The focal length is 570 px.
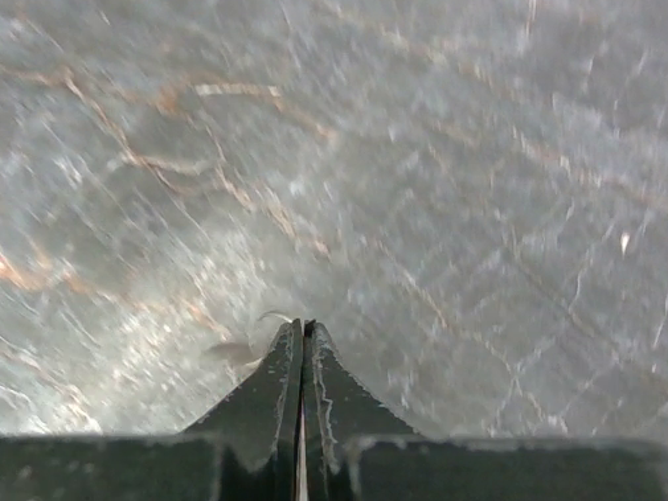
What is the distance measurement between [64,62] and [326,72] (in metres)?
0.109

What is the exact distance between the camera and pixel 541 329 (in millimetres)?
201

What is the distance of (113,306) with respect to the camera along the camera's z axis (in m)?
0.209

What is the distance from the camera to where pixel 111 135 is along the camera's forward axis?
225 mm

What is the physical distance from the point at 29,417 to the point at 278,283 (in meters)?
0.103

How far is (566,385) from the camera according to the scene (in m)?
0.197

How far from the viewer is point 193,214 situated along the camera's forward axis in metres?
0.216

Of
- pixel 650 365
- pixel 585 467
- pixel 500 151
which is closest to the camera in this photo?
pixel 585 467

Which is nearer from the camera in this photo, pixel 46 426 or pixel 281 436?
pixel 281 436

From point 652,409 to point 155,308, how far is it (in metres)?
0.177

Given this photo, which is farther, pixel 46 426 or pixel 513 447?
pixel 46 426

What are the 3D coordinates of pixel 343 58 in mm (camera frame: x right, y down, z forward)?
(3, -76, 229)

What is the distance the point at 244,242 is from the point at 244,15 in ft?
0.316

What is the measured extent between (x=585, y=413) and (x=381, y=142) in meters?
0.120

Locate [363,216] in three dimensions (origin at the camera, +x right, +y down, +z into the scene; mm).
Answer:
(10, -13, 213)

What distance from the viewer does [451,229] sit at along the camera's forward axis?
8.31 inches

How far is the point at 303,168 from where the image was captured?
0.718ft

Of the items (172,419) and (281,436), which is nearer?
(281,436)

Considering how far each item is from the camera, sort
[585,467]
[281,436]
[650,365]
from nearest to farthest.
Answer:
[585,467] → [281,436] → [650,365]

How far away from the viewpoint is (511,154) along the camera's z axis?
0.712 ft

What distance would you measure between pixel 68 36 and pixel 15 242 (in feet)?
0.295

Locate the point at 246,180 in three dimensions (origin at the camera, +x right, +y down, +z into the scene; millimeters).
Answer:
(-34, -27, 219)

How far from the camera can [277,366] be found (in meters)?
0.108
